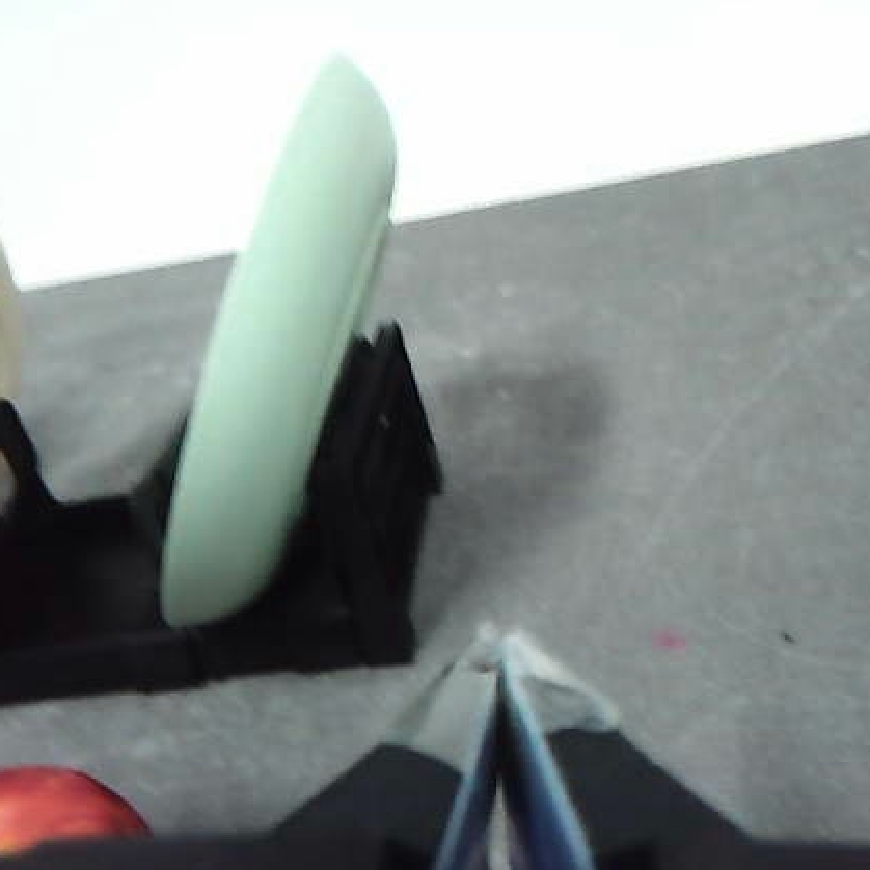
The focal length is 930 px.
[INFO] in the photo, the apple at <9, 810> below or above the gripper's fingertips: below
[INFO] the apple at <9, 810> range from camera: 0.22 metres
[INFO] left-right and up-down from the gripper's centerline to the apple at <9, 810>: 0.11 metres to the left, 0.08 metres down
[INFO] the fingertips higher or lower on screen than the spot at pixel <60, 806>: higher
